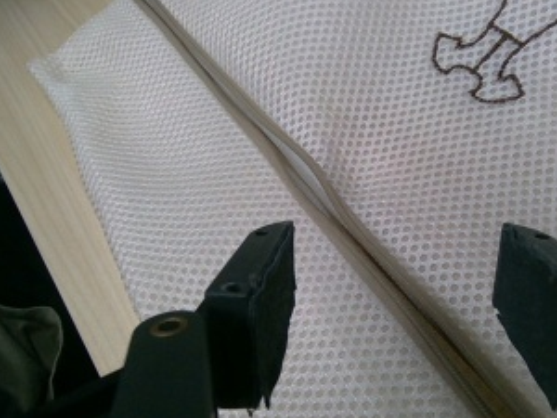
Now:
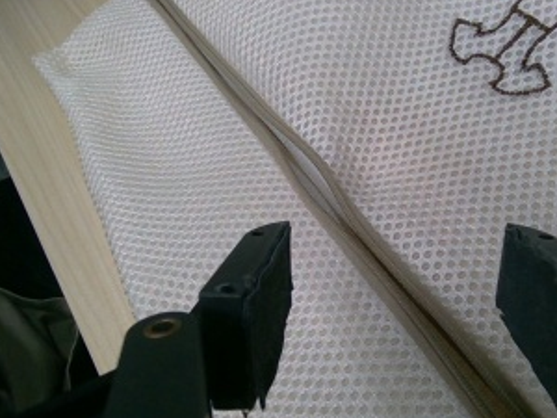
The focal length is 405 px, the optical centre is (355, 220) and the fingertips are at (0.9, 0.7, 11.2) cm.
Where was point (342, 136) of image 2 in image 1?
[333, 140]
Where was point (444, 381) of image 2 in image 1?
[441, 376]
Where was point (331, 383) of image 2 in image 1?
[334, 380]
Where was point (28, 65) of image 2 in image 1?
[22, 71]
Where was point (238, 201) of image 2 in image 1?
[234, 201]
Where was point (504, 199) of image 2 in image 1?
[483, 198]
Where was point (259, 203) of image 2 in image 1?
[254, 202]
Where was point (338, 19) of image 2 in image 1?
[329, 31]
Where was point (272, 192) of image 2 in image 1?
[267, 192]
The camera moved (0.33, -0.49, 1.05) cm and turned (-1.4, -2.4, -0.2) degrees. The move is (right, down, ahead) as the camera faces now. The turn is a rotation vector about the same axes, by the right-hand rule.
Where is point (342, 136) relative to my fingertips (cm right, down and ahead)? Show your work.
Same point in image 1: (333, 140)
Lens distortion: small
Corrected for the turn = (333, 140) rotated by (1.4, 2.4, 0.2) degrees = (350, 130)
Parallax in x = 350 - 342 = 8 px, too small to triangulate
Estimated depth ≈ 16.0 cm
Right of the camera = (x - centre x) * depth / focal length = (342 - 355) * 16.0 / 405 = -0.5 cm
Down from the camera = (y - centre y) * depth / focal length = (136 - 220) * 16.0 / 405 = -3.3 cm
Offset = (right, down, depth) - fingertips = (-0.5, -3.3, 16.0) - (0.9, 0.7, 11.2) = (-1.4, -4.0, 4.8) cm
Would closing now pinch that exact spot? no
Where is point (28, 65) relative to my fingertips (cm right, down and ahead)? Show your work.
Same point in image 1: (22, 71)
Lens distortion: small
Corrected for the turn = (22, 71) rotated by (1.4, 2.4, 0.2) degrees = (47, 64)
Parallax in x = 47 - 28 = 19 px
Pixels from centre = 47 - 355 = -308 px
Depth = (focal length * move right - pixels from centre * move ahead) / parallax = (405 * 0.33 - (-308) * 1.05) / 19 = (133.65 - (-323.4)) / 19 = 457.05 / 19 = 24.1 cm
Right of the camera ≈ -19.7 cm
Down from the camera ≈ -9.3 cm
Offset = (right, down, depth) - fingertips = (-19.7, -9.3, 24.1) - (0.9, 0.7, 11.2) = (-20.6, -10.0, 12.9) cm
Would closing now pinch that exact spot? no
